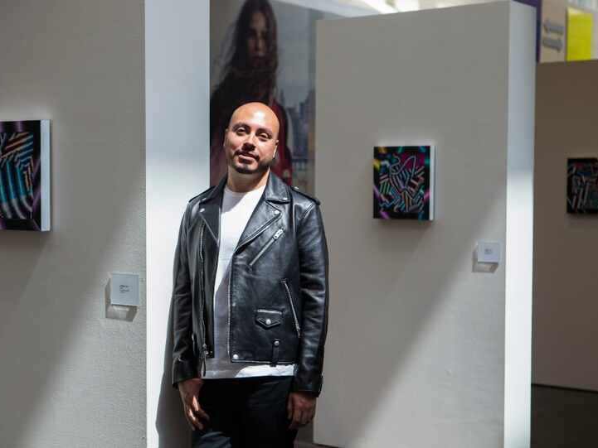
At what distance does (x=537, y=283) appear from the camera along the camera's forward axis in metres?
10.1

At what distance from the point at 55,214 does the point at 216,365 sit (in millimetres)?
1102

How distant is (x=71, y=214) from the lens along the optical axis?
13.9 ft

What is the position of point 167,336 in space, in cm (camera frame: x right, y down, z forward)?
(-54, 47, 405)

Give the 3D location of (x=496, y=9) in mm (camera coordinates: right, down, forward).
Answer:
(1322, -1439, 6588)

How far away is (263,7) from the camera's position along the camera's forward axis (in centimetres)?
1042

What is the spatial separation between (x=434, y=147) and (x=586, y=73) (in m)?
3.52

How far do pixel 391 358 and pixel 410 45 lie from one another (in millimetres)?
2282

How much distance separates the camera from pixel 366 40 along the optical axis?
23.6 feet

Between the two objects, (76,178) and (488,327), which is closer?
(76,178)

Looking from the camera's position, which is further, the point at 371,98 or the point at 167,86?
the point at 371,98

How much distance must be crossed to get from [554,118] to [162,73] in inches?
263

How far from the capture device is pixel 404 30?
6997 mm

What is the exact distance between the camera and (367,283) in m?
7.29

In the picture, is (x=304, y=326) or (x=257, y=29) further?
(x=257, y=29)

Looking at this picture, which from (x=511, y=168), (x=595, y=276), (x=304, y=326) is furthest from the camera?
(x=595, y=276)

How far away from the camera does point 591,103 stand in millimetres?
9636

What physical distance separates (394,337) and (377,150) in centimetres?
138

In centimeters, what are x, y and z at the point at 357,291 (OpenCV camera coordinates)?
(44, 50, 733)

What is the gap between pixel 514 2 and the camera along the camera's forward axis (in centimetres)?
662

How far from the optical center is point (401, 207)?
6.99 meters

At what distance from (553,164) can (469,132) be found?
3392mm

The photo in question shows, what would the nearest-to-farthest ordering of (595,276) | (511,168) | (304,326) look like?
(304,326) → (511,168) → (595,276)
